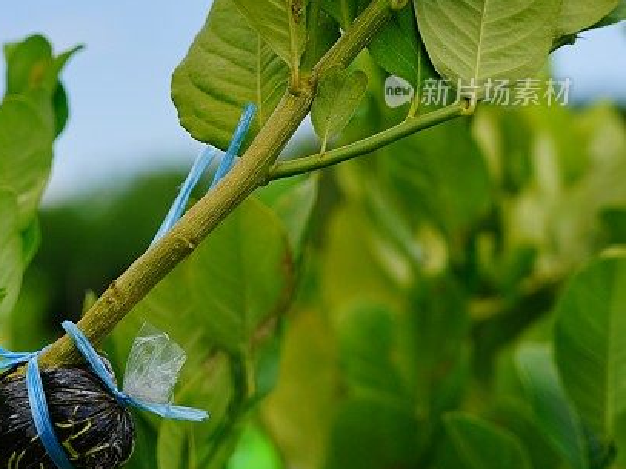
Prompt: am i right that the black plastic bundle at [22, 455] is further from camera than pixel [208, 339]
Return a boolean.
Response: false

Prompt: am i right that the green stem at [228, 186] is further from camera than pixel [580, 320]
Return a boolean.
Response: false

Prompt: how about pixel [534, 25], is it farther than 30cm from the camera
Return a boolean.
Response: true

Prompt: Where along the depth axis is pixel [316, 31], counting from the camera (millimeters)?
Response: Maybe 708mm.

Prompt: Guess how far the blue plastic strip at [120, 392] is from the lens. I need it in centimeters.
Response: Roughly 69.0cm from the viewpoint.

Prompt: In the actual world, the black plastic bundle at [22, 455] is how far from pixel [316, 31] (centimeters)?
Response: My estimate is 18.7cm.

